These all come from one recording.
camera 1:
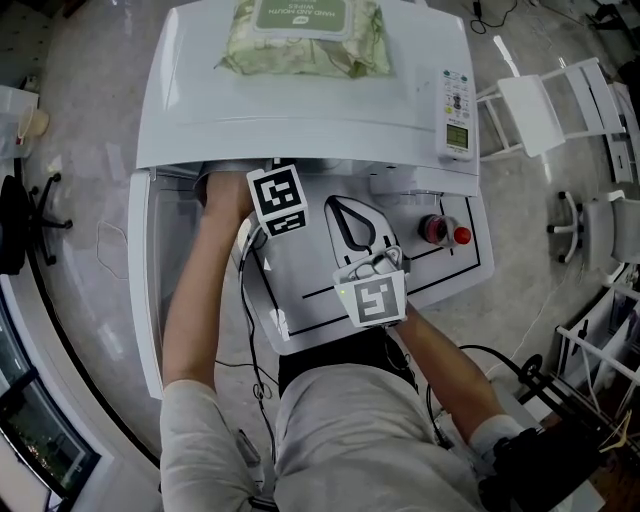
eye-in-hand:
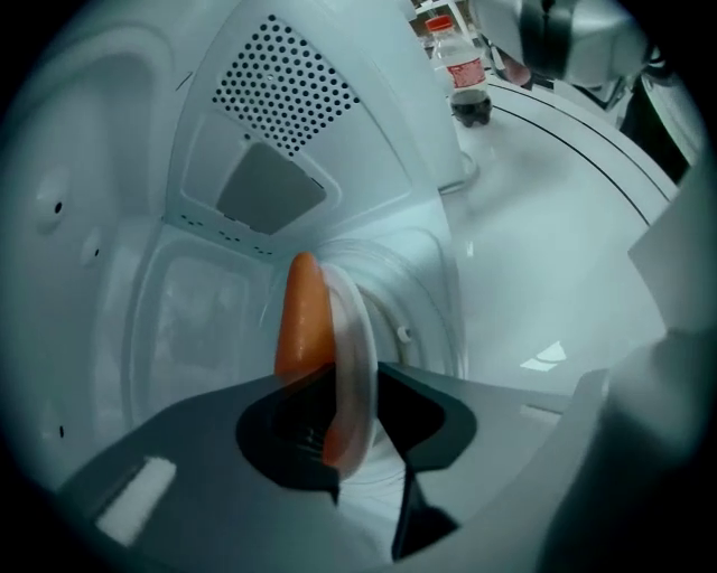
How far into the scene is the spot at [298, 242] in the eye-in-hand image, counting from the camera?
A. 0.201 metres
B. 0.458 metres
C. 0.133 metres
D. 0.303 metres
A
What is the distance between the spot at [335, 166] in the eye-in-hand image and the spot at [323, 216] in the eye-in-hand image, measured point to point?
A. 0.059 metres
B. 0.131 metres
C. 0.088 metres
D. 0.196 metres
A
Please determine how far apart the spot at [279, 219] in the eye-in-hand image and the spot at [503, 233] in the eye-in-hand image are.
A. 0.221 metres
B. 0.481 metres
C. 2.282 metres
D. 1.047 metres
A
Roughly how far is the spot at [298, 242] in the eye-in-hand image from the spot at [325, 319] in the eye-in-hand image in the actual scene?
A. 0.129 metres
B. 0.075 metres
A
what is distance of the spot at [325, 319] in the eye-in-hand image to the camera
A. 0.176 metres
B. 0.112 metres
B
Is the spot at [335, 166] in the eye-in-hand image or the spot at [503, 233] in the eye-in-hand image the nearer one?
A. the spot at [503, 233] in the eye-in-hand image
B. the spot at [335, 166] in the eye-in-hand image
B
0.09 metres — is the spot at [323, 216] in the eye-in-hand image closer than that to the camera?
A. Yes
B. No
B
